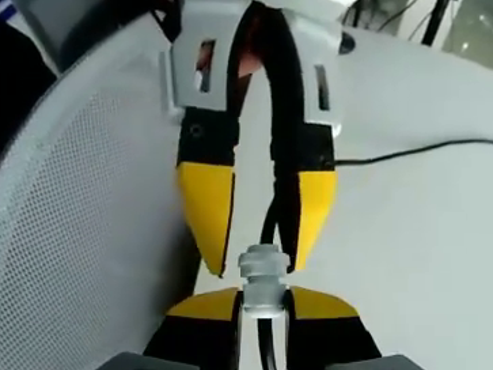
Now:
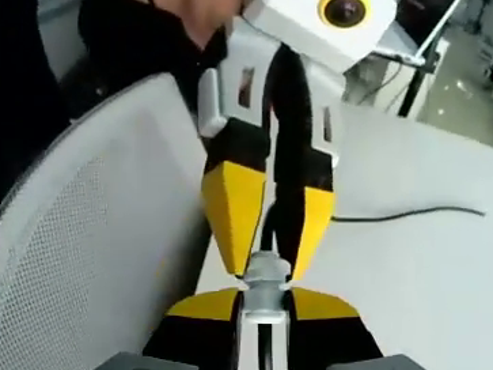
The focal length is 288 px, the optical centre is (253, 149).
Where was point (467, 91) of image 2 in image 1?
[492, 27]
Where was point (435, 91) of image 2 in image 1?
[459, 24]
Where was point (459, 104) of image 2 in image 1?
[484, 38]
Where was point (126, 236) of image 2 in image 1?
[128, 189]
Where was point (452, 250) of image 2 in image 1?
[483, 193]
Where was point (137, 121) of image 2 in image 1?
[129, 66]
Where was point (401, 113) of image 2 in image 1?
[425, 41]
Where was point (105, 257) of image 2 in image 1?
[106, 215]
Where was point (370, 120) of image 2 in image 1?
[392, 48]
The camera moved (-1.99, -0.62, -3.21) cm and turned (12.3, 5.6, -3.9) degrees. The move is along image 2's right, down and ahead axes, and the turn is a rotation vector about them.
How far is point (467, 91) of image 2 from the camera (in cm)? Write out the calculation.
Same point in image 1: (492, 27)
Lens distortion: too large to triangulate
Depth by eye ≈ 287.7 cm
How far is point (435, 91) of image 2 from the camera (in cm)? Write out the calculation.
Same point in image 1: (459, 24)
Lens distortion: too large to triangulate
Depth by eye ≈ 265.4 cm
